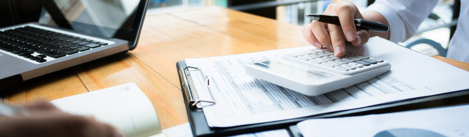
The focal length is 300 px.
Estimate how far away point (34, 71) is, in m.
0.445
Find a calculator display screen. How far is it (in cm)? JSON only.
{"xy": [295, 71], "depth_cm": 39.1}
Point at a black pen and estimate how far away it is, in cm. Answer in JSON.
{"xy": [357, 21], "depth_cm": 52.7}
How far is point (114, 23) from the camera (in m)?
0.645
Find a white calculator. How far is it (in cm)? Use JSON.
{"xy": [317, 70], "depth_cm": 40.1}
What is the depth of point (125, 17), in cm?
63.3
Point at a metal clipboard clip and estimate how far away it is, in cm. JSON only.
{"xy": [192, 89], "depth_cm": 38.5}
